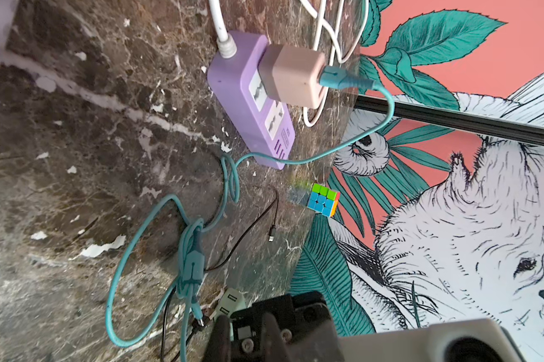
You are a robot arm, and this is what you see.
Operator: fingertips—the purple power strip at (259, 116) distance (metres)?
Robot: 0.179 m
